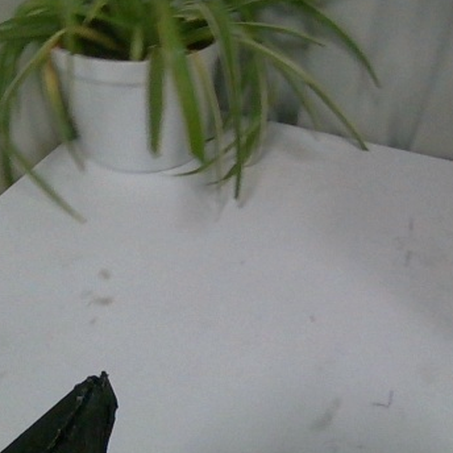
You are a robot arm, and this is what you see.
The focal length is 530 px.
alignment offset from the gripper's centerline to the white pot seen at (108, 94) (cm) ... left: 14.4, down: 3.8
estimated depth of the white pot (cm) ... 46.4
